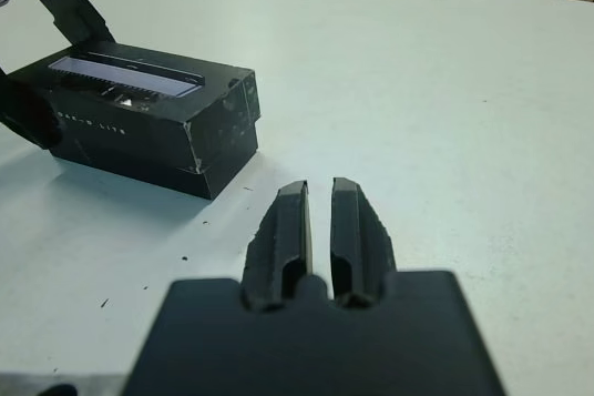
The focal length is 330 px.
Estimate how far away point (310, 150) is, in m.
0.20
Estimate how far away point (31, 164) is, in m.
0.18
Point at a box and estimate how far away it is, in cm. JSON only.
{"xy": [147, 115], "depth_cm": 13.7}
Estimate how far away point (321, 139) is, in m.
0.20
